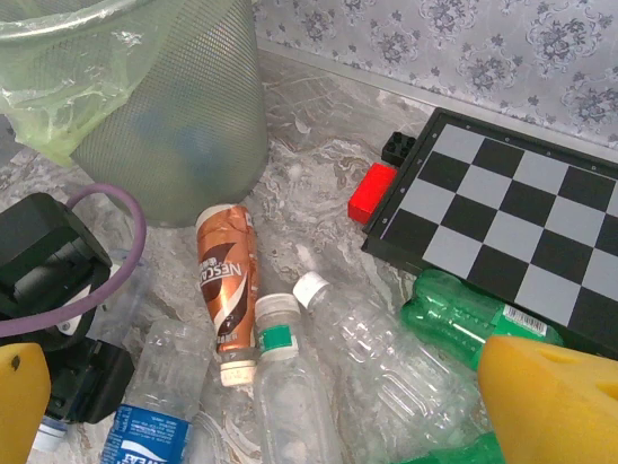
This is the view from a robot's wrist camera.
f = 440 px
1. Which direction of camera yaw, right or left, would take the checkerboard @ (506,210) farther from the middle of the image?
left
2. Which side edge of the frame is the checkerboard @ (506,210) farthest from: right or left?
left
